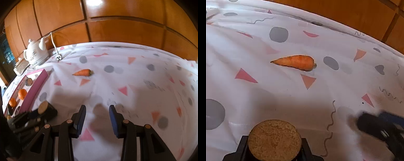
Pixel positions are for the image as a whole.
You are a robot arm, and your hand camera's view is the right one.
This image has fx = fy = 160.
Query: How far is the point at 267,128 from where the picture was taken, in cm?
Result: approximately 10.3cm
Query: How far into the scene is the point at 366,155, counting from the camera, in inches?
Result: approximately 6.0in
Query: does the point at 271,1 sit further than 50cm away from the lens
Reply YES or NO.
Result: NO
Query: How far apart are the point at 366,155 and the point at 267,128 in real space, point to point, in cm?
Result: approximately 11.6cm
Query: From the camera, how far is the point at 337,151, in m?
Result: approximately 0.142m
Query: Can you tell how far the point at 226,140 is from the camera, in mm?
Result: approximately 106mm
